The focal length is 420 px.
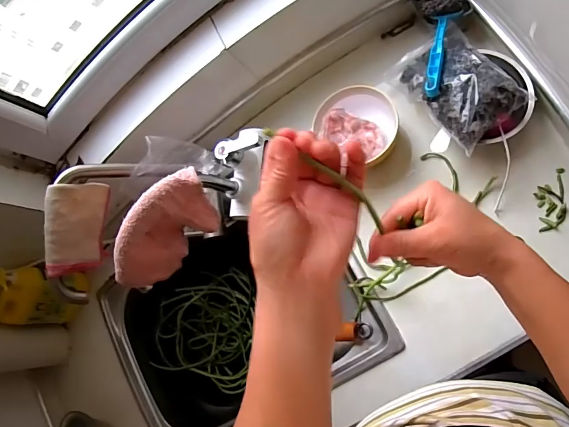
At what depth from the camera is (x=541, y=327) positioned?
11.69 inches

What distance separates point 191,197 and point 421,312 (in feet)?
1.247

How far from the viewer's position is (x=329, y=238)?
300mm

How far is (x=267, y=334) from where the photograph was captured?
30.0 cm

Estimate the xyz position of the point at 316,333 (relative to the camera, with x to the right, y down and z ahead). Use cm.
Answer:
(2.1, 8.6, 29.2)

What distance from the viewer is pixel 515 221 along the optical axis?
56.4 centimetres

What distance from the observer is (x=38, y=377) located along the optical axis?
982 millimetres

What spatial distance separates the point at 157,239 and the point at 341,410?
384 mm

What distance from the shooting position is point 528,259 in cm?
30.0

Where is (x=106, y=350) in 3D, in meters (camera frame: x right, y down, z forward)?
(-0.434, 0.294, 0.896)

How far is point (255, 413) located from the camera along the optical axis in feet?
0.987

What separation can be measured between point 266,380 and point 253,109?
595mm

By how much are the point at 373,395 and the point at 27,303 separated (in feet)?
2.507

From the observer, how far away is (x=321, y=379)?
300 mm

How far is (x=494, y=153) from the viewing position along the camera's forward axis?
0.586m

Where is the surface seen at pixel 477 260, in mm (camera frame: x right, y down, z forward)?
(156, 37, 316)
